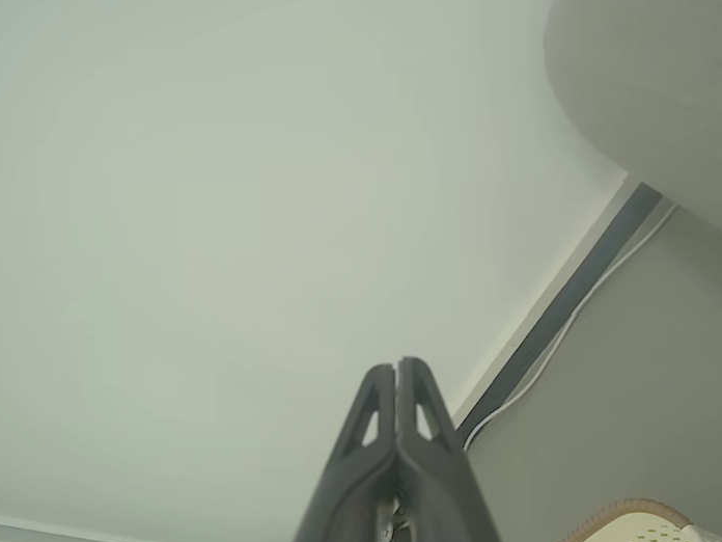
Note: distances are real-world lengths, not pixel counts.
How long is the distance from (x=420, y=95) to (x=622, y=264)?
37.9 cm

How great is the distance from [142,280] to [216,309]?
99mm

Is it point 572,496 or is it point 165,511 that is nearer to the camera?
point 572,496

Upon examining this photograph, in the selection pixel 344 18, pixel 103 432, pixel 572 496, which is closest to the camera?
pixel 344 18

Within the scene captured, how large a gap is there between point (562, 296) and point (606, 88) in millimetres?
474

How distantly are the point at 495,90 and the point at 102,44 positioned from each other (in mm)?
427

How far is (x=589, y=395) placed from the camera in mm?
682

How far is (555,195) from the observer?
70.0 centimetres

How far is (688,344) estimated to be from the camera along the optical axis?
0.573m

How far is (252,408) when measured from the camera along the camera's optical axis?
0.808 meters

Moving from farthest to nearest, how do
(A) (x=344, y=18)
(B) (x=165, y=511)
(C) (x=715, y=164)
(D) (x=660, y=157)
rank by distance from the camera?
1. (B) (x=165, y=511)
2. (A) (x=344, y=18)
3. (D) (x=660, y=157)
4. (C) (x=715, y=164)

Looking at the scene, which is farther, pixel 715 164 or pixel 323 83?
pixel 323 83

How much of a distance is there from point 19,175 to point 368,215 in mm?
403

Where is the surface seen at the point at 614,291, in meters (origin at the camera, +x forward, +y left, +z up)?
(0.718, -0.364, -0.028)

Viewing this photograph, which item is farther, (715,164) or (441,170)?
(441,170)

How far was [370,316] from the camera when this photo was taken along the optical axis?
754 millimetres

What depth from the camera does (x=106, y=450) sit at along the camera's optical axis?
0.813 metres

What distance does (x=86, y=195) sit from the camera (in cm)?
62.8

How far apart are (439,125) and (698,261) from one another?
1.181 feet

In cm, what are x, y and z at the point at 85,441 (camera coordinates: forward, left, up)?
(79.9, 43.3, -26.8)

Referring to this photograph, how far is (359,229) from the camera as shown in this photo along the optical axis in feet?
2.256

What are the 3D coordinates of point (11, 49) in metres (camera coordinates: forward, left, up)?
(0.552, 0.350, 0.221)

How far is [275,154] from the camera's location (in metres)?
0.632
